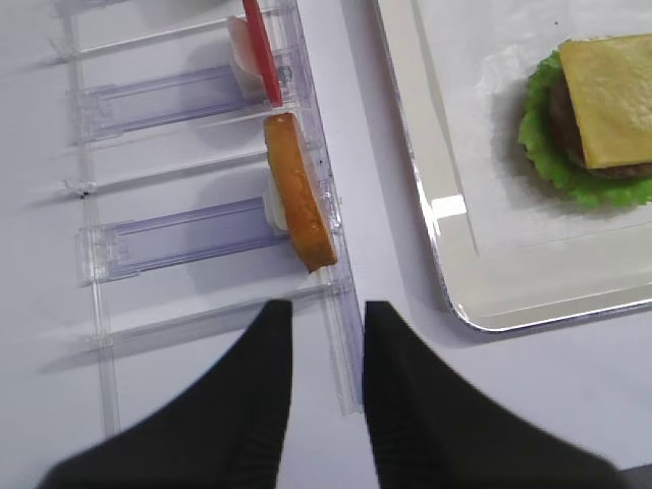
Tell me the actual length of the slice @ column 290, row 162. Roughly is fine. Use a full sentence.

The span of the slice @ column 290, row 162 along its longest direction is 0.09 m.

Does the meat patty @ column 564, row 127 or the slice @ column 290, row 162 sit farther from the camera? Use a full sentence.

Checking the meat patty @ column 564, row 127 against the slice @ column 290, row 162, the farther from the camera turns out to be the meat patty.

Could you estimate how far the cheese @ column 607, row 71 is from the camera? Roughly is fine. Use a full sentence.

In camera coordinates, the cheese @ column 607, row 71 has a depth of 0.31 m.

